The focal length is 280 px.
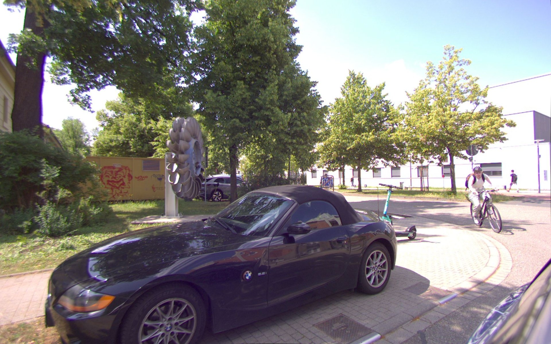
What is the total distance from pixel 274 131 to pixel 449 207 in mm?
8715

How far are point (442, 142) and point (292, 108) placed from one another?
11.1 m

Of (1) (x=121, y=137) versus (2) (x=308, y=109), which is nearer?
(2) (x=308, y=109)

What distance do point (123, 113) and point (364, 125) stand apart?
2289 cm

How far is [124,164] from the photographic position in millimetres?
16723

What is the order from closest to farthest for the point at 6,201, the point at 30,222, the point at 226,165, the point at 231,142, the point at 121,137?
the point at 30,222 < the point at 6,201 < the point at 231,142 < the point at 121,137 < the point at 226,165

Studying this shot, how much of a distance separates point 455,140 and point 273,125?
14547 mm

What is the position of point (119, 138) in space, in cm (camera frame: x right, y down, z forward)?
(-1415, -275, 2650)

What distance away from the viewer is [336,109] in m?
21.3

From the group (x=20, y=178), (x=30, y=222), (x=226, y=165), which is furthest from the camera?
(x=226, y=165)

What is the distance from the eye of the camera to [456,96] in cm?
1570

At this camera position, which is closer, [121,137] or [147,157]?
[147,157]

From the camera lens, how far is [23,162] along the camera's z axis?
7044 millimetres

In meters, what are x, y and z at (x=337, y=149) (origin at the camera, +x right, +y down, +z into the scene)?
(5.12, -1.43, 22.10)

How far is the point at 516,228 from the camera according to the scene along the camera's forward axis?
7.50 meters

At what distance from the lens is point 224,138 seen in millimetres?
11094

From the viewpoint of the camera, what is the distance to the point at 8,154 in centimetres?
717

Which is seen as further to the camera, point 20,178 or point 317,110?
point 317,110

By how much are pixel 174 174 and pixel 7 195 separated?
12.5 feet

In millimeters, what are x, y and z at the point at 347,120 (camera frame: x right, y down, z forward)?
(5725, -3519, 21611)

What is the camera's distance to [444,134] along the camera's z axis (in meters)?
18.4

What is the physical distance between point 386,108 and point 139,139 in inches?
898

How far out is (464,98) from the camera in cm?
1641
